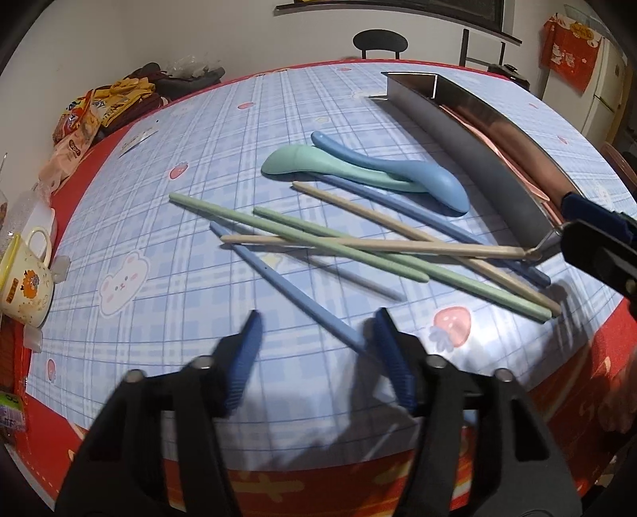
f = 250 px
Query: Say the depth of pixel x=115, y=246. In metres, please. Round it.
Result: approximately 0.18 m
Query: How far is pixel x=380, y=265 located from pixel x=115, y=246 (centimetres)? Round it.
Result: approximately 24 cm
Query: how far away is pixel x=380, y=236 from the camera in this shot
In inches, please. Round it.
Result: approximately 6 in
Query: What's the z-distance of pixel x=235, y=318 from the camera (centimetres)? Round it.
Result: approximately 14 cm
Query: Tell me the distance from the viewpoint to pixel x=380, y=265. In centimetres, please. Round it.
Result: approximately 14 cm
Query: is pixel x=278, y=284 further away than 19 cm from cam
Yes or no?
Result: no
